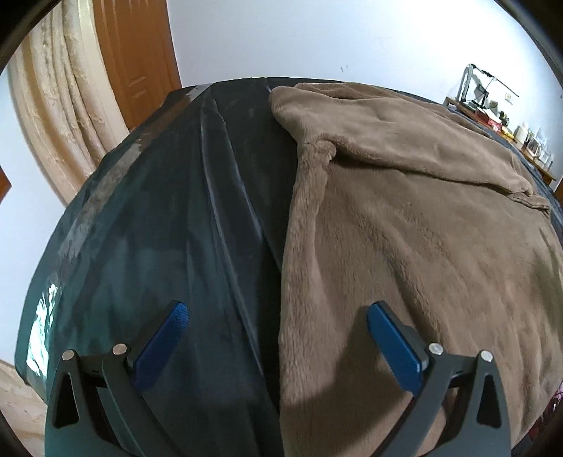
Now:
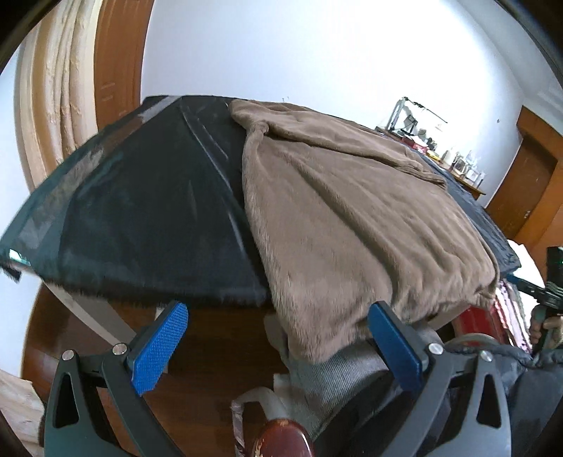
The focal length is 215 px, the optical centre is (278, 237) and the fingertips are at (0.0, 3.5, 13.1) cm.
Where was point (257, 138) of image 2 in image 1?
[315, 190]
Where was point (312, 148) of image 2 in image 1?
[409, 181]
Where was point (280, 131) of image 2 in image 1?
[358, 153]
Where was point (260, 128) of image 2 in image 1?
[321, 158]
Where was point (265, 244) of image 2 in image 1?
out of view
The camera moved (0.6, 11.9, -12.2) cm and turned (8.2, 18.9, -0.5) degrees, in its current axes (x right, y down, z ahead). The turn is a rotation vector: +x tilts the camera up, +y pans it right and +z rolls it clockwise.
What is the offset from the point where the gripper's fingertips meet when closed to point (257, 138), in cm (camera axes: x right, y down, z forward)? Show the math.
Same point in image 1: (315, 190)
Lens distortion: too large to triangulate
Depth by eye ≈ 26.6 cm
Right of the camera ≈ -2.8 cm
Down from the camera ≈ -13.3 cm
From the fingertips = (right, down, depth) - fingertips = (-2.8, -13.3, 26.6) - (0.0, 3.5, 13.1) = (-2.8, -16.8, 13.5) cm
If I closed now, would that point be between the fingertips? no
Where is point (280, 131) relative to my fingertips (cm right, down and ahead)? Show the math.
Same point in image 1: (358, 153)
Lens distortion: too large to triangulate
Depth by eye ≈ 30.6 cm
Right of the camera ≈ 0.4 cm
Down from the camera ≈ -16.4 cm
From the fingertips = (right, down, depth) - fingertips = (0.4, -16.4, 30.6) - (0.0, 3.5, 13.1) = (0.4, -19.9, 17.5) cm
If I closed now, would that point be between the fingertips? no
